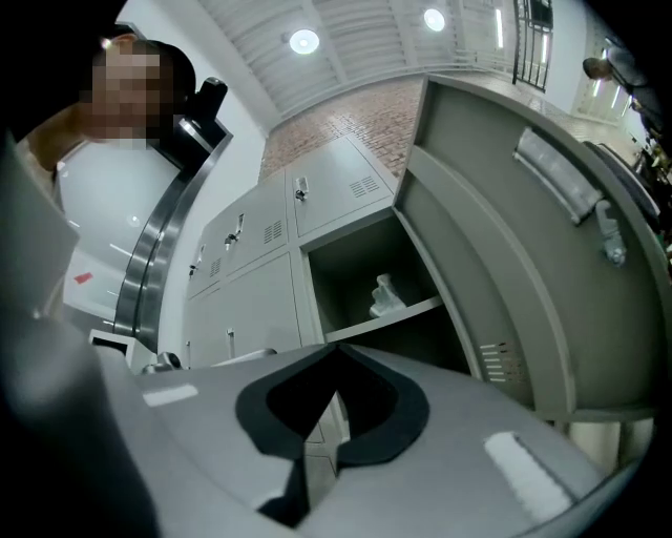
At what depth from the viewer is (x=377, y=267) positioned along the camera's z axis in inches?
20.15

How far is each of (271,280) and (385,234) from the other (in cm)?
31.0

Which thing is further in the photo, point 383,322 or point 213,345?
point 213,345

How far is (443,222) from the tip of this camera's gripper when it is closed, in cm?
22.7

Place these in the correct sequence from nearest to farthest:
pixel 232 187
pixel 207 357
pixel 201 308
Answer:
1. pixel 207 357
2. pixel 201 308
3. pixel 232 187

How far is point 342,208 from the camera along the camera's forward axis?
1.239 ft

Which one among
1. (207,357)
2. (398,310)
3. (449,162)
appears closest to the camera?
(449,162)

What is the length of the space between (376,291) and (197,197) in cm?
114.0

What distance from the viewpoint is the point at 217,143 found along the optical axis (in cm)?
102.4

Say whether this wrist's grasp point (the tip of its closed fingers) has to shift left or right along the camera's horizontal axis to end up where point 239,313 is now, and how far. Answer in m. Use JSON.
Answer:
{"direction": "left", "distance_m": 0.252}

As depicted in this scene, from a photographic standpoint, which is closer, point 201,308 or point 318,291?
point 318,291

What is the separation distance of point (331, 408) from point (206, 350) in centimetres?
42.1

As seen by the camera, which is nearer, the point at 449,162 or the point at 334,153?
the point at 449,162

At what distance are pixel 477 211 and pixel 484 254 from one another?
5.0 centimetres

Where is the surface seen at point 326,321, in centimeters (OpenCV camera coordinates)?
(-2.6, 11.9, 33.9)

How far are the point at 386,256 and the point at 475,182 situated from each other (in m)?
0.346

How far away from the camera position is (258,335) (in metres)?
0.325

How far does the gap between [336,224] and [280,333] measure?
0.273 m

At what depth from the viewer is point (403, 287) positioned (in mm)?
481

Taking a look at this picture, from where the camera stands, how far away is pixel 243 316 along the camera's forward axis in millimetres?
363

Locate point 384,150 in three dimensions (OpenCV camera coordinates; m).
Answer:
(0.350, -0.869, 1.005)

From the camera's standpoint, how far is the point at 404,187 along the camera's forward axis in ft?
0.905

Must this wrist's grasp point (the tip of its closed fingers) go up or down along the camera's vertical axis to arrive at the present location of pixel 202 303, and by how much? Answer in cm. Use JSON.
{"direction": "down", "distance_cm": 7.7}

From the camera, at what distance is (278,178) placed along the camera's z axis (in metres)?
0.573

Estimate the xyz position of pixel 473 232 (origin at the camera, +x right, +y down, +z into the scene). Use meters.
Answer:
(0.160, -0.041, 0.153)

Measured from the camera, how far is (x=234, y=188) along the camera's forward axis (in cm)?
114.8

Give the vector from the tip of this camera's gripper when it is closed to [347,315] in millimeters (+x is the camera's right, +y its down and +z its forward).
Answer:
(37, 106, 398)
